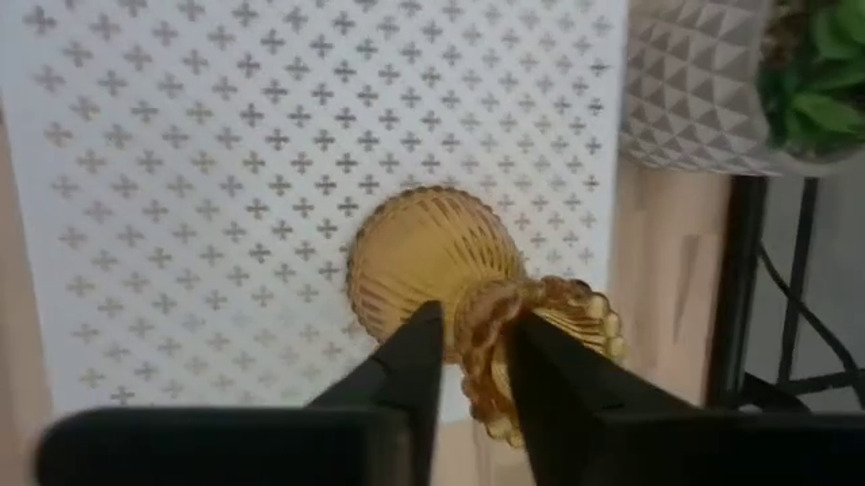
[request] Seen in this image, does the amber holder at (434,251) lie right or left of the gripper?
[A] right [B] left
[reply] [B]
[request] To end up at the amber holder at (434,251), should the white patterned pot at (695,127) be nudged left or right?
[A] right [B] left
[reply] [B]
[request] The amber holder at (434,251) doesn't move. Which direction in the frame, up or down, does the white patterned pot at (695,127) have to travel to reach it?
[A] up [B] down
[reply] [B]
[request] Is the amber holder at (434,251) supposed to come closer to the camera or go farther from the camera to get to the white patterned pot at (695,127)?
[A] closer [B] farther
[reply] [B]
